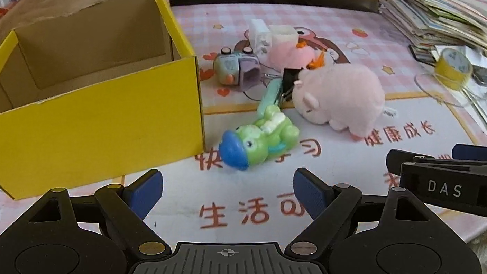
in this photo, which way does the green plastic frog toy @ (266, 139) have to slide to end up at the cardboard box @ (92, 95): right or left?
left
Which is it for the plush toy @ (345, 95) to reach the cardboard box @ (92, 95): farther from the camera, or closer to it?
closer
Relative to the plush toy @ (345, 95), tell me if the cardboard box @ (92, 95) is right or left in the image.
left
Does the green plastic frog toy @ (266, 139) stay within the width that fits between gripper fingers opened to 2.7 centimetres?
no
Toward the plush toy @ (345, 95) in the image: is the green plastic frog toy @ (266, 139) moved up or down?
up
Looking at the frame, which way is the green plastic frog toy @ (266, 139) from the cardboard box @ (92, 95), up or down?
down
